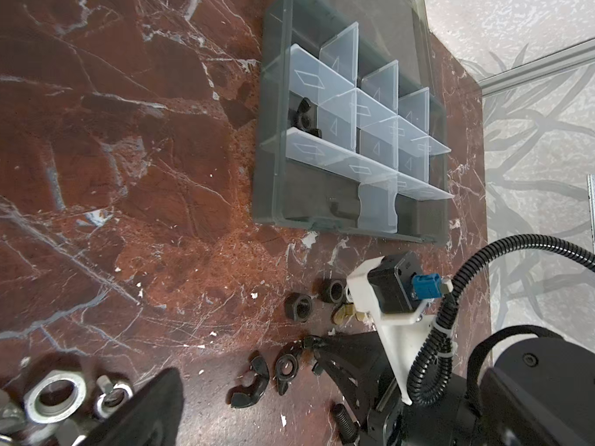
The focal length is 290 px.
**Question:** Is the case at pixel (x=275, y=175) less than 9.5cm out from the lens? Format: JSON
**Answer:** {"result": false}

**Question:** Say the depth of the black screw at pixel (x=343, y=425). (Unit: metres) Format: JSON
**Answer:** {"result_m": 0.305}

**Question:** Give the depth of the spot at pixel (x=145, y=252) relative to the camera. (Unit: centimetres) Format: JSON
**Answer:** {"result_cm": 21.5}

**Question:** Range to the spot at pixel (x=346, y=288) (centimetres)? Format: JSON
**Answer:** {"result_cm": 32.1}

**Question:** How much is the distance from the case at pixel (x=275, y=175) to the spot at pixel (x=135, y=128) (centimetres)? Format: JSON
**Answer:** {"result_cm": 9.7}

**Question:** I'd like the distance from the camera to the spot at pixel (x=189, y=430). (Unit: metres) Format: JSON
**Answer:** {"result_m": 0.227}

